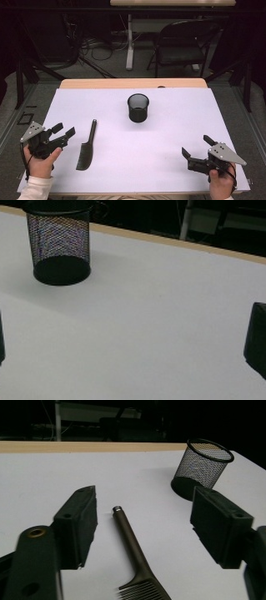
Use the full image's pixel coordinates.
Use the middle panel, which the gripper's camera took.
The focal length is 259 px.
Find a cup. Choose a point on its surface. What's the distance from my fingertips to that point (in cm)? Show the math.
Where the fingertips would meet: at (120, 310), depth ≈ 11.2 cm
Cup: at (60, 238), depth ≈ 31.2 cm
Forward = object depth - fingertip depth = 31.2 - 11.2 = 20.0 cm
Right of the fingertips ≈ -5.8 cm
Down from the fingertips ≈ -7.4 cm
Total distance = sqrt(forward^2 + right^2 + down^2) = sqrt(20.0^2 + (-5.8)^2 + (-7.4)^2) = 22.1 cm
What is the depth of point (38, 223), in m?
0.304
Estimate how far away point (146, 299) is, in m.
0.325
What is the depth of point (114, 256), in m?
0.425
